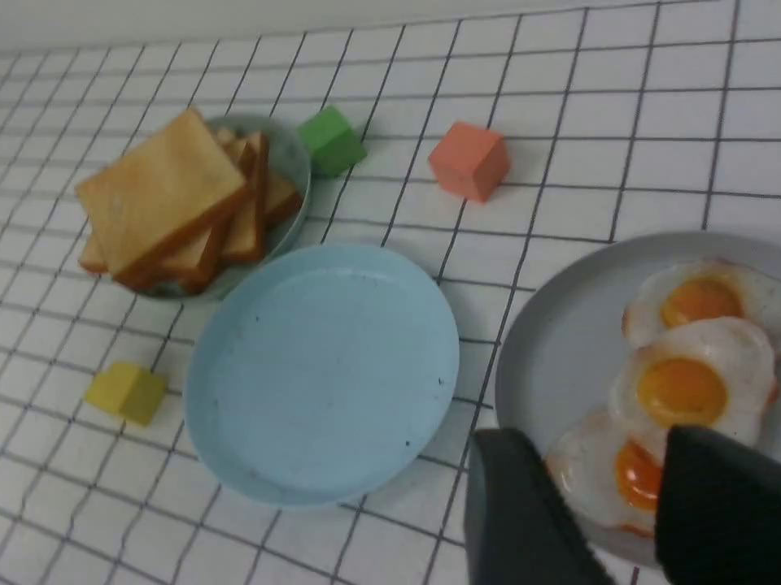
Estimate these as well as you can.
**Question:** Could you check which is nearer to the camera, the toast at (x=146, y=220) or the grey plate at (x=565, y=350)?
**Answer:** The grey plate, I think.

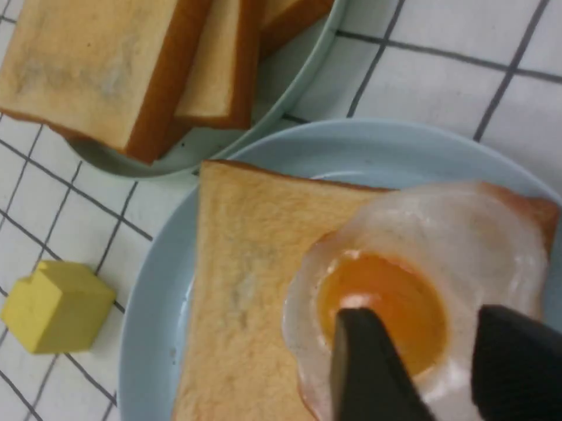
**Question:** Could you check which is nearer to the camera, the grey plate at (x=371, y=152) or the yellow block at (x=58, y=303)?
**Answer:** The grey plate, I think.

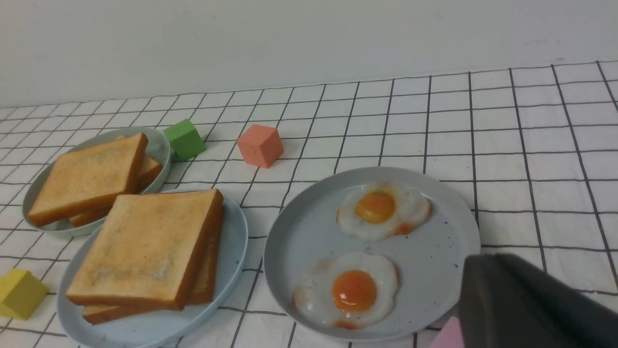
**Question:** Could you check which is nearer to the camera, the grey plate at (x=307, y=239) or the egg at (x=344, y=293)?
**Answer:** The egg, I think.

